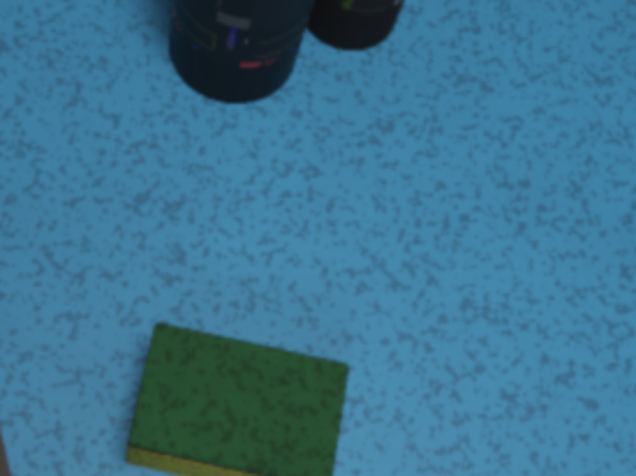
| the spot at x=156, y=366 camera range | 620 millimeters |
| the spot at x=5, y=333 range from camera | 653 millimeters |
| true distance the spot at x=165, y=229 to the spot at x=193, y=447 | 138 millimeters |
